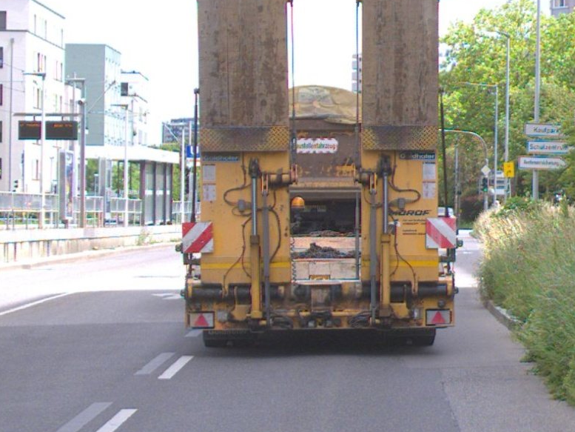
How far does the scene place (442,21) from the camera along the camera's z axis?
2312 cm

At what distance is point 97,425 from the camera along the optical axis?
56.3 feet

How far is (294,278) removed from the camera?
76.3 feet

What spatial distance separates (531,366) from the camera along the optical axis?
22411mm

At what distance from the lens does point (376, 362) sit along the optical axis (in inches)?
921

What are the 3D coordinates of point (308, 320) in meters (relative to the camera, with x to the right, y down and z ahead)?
(0.20, 0.95, 23.32)

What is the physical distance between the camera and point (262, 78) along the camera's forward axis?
23070 mm

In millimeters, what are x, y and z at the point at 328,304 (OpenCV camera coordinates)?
(377, 809, 23516)

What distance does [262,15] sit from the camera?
2307 centimetres

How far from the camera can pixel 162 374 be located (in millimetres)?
21798

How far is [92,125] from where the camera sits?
73.0 meters
